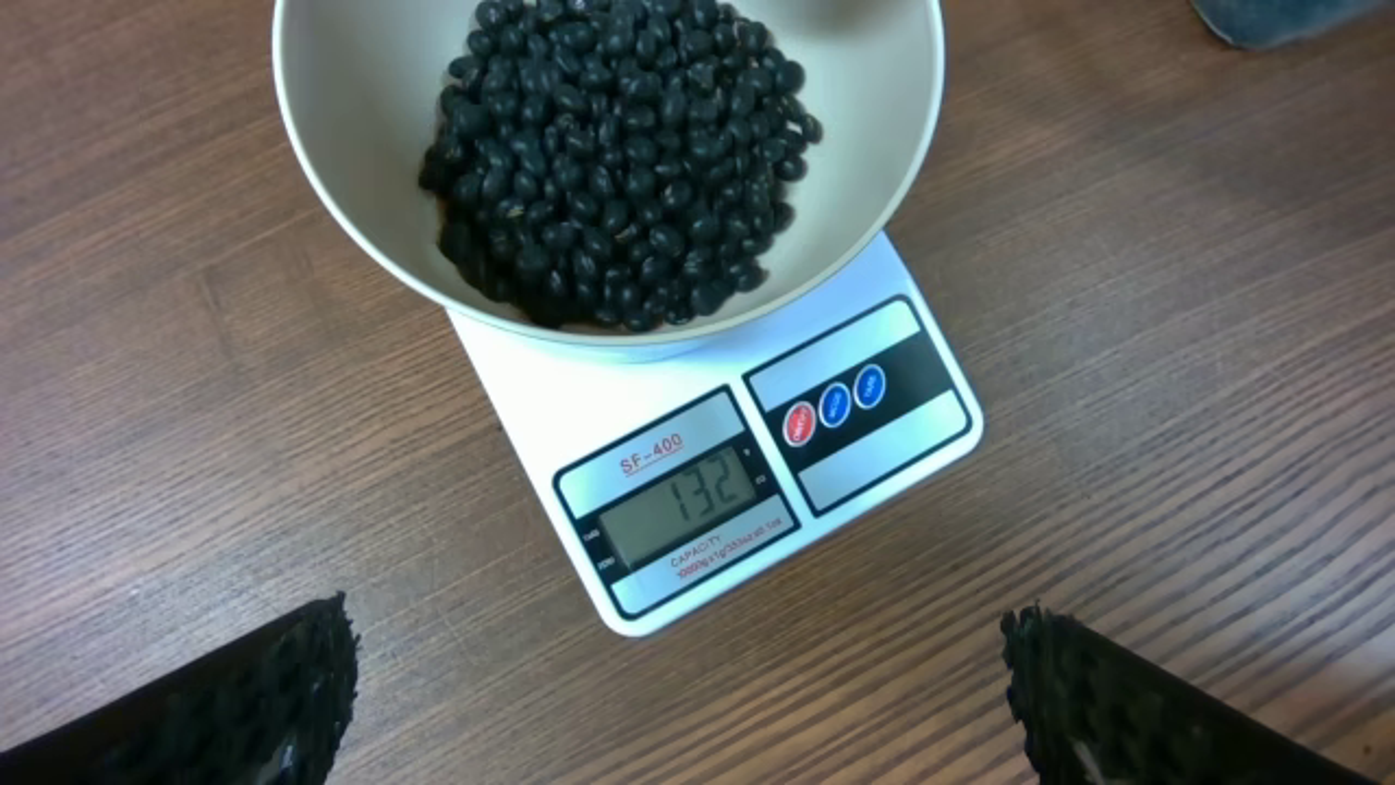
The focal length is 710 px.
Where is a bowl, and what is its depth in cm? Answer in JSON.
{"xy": [360, 51], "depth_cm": 20.1}
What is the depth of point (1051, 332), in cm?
28.1
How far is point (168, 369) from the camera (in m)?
0.256
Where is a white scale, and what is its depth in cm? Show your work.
Position in the image: (709, 454)
Endpoints: (534, 483), (914, 288)
Size in pixels = √((914 - 534)² + (483 - 288)²) = 427 px
Real size ≈ 15.1 cm
Distance from the camera = focal length · real size / size in pixels = 710 · 15.1 / 427 = 25.1 cm
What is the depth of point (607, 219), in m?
0.217
